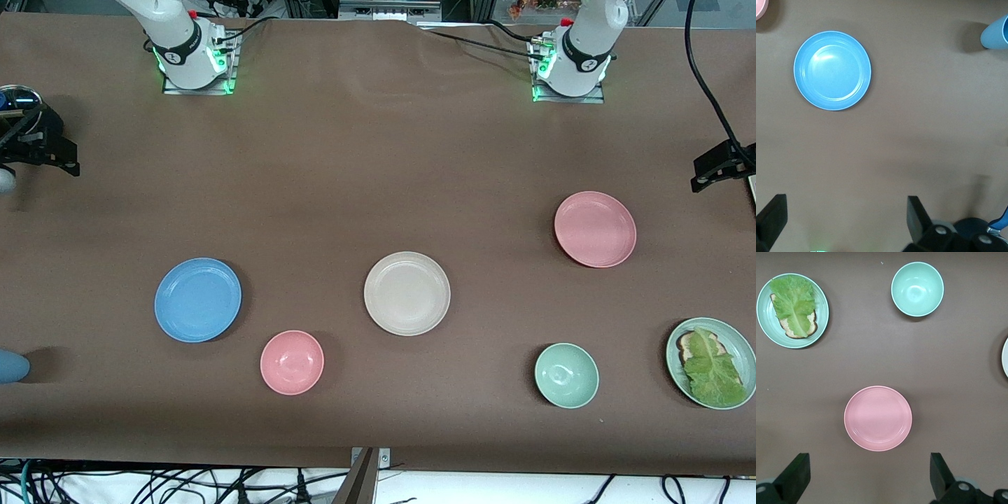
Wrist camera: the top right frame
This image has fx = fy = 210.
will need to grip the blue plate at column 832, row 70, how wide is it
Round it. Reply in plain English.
I'd put it at 0.20 metres.
